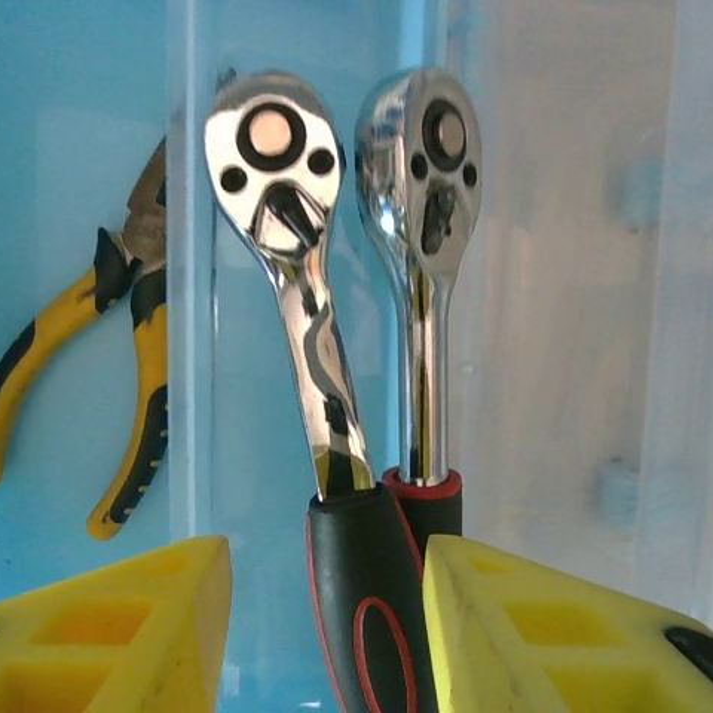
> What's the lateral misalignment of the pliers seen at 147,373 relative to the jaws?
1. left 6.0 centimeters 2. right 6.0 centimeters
1
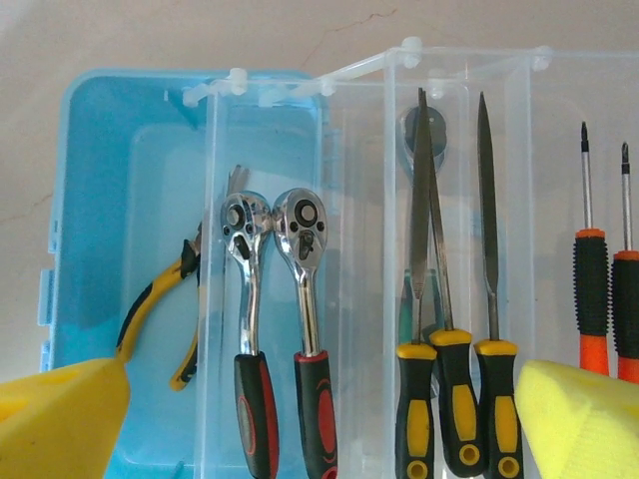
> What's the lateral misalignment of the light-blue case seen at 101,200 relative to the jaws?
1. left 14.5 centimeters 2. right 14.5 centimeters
1
